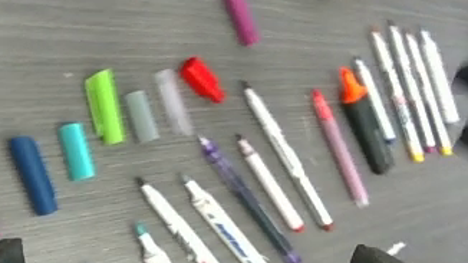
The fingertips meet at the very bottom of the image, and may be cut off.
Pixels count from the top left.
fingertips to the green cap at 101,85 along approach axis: 162 mm
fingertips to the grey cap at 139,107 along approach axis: 165 mm
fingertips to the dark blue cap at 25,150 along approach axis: 111 mm
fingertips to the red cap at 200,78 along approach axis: 203 mm
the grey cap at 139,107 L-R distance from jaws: 31 mm to the left
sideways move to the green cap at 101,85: 51 mm to the left
